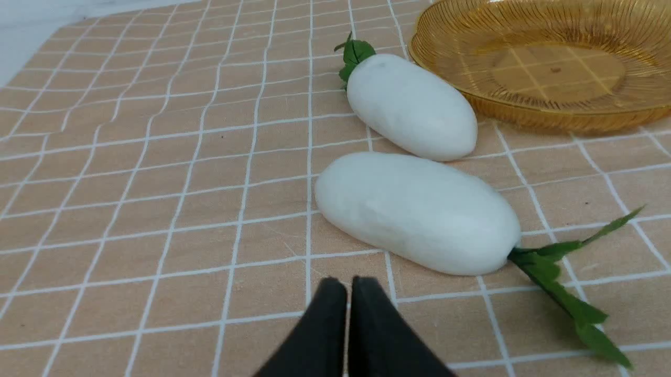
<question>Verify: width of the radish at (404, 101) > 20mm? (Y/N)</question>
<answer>Y</answer>
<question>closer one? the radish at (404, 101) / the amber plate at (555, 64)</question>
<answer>the radish</answer>
